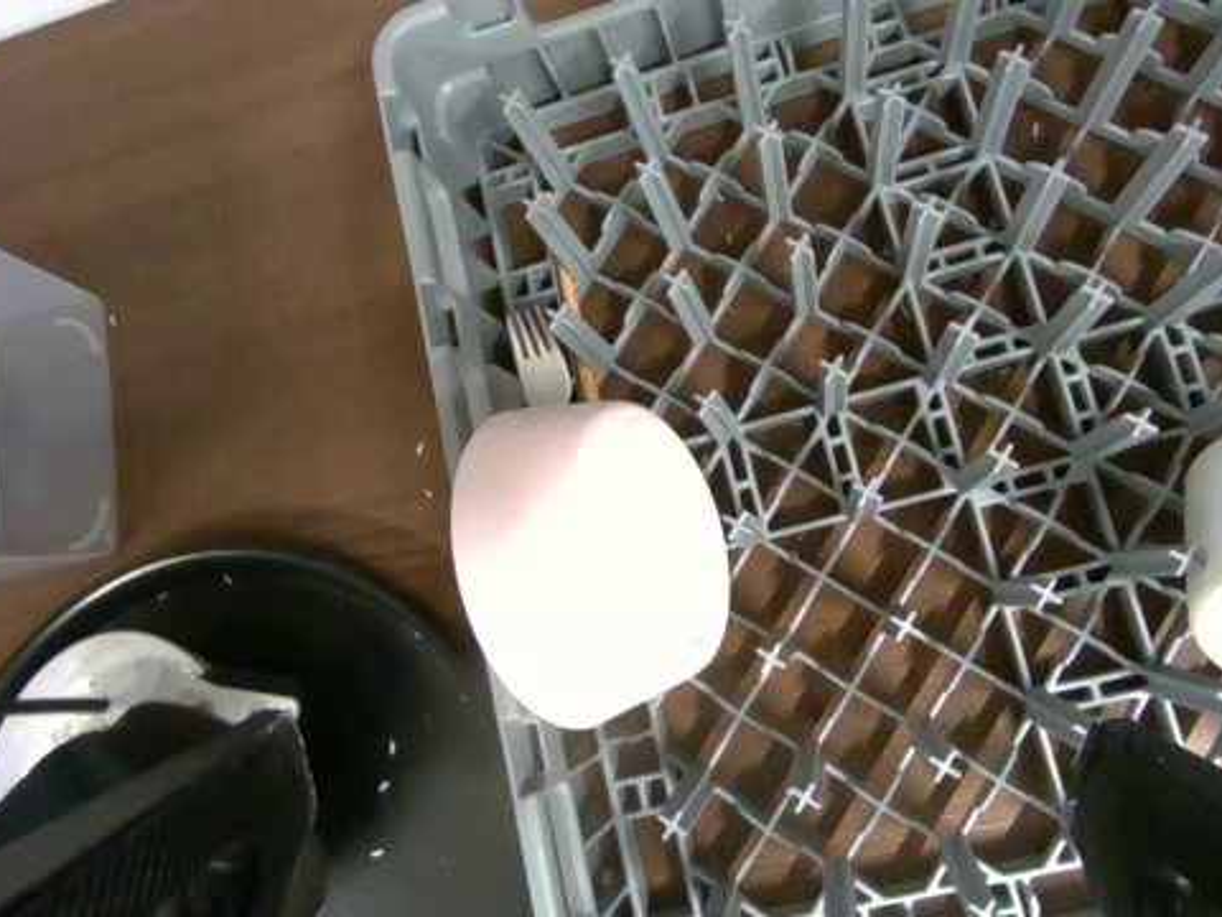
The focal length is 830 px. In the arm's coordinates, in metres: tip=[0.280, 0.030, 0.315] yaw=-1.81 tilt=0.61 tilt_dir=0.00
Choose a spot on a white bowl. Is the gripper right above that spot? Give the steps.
White bowl: pixel (589, 556)
Going straight down, the gripper lands at: (801, 634)
Gap right in the picture: about -0.057 m
Gap up in the picture: about 0.030 m
Picture right, in the arm's axes = (cos(yaw), sin(yaw)) = (cos(-1.81), sin(-1.81)) = (-0.237, -0.972)
Picture up, in the arm's axes = (-sin(yaw), cos(yaw)) = (0.972, -0.237)
Move = gap right * picture right + gap up * picture up = -0.057 * (-0.237, -0.972) + 0.030 * (0.972, -0.237) = (0.043, 0.048) m
Goal = tip + move = (0.280, 0.030) + (0.043, 0.048) = (0.323, 0.078) m
Distance to move = sqrt(0.043^2 + 0.048^2) = 0.064 m
Lined up (within 0.02 m)? 0.064 >= 0.02, so no
